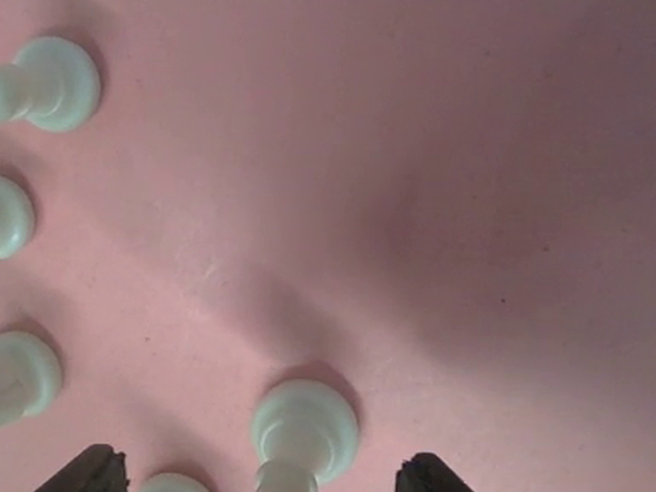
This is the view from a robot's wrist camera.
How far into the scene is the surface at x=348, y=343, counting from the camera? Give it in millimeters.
118 millimeters
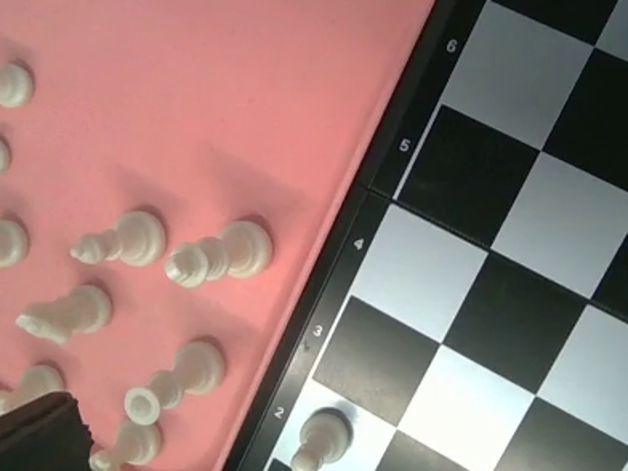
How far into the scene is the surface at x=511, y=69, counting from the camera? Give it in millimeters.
172 millimeters
